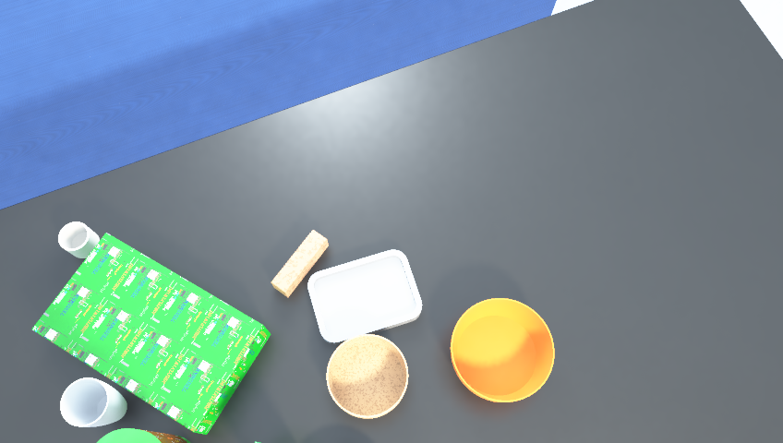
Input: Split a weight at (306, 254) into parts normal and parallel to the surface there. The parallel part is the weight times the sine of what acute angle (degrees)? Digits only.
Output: 1
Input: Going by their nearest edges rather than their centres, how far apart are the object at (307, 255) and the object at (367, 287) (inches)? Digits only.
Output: 0.4
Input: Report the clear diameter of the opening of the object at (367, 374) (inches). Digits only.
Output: 3.3
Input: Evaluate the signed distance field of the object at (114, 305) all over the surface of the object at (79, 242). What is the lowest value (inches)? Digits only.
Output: 1.0
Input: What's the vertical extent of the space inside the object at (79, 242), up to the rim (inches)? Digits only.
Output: 1.1
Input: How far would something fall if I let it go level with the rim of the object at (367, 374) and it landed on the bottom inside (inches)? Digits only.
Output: 1.5
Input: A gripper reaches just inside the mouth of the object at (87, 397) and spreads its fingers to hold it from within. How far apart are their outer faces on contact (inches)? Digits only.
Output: 1.8
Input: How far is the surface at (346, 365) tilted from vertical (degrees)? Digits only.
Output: 90
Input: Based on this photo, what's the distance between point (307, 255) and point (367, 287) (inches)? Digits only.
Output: 3.1
